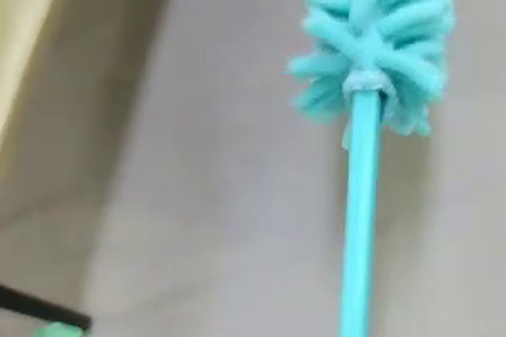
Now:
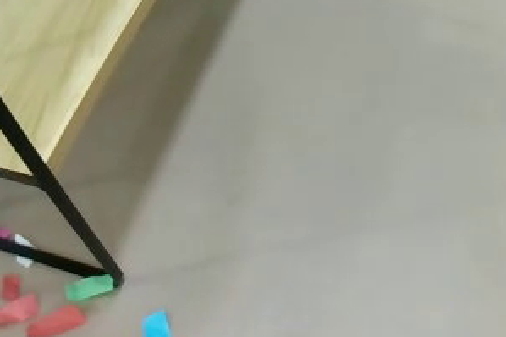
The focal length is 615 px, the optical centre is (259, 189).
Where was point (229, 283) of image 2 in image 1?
[205, 318]
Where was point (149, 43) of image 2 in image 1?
[88, 25]
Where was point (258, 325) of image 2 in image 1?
out of view
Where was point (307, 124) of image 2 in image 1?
[276, 111]
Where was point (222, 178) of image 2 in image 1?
[185, 190]
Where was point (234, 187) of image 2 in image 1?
[200, 199]
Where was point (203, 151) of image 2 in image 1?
[161, 157]
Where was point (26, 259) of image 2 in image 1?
out of view
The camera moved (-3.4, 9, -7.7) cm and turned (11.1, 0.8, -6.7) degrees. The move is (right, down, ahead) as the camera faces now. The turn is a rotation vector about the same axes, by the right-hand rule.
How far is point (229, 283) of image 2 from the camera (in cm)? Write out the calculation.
Match in image 1: (205, 318)
Lens distortion: small
Without the rotation = (205, 318) rotated by (-11.1, -0.8, 6.7) degrees = (170, 441)
Disparity in y = 441 - 283 = 158 px
Pixels from centre = 441 - 189 = 252 px
Depth = (focal length × move down - pixels from centre × move ahead) / disparity = (615 × 9 - 252 × (-7.7)) / 158 = (5535 - (-1940.4)) / 158 = 7475.4 / 158 = 47.3 cm
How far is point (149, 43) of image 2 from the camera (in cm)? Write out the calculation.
Match in image 1: (88, 25)
Lens distortion: too large to triangulate
Depth ≈ 61.4 cm
